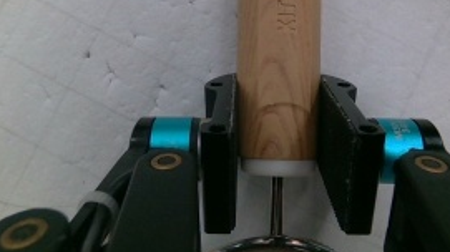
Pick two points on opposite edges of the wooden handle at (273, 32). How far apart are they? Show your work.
Real size: about 1.9 cm
Endpoints: (239, 32), (319, 32)
Size in pixels = 319 - 239 = 80 px
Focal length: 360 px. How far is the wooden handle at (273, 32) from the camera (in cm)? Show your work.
Depth = focal length * real size / size in pixels = 360 * 1.9 / 80 = 8.6 cm
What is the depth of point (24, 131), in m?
0.108
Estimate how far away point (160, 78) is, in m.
0.110
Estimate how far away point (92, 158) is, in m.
0.107
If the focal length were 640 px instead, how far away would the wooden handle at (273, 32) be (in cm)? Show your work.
Depth = focal length * real size / size in pixels = 640 * 1.9 / 80 = 15.2 cm
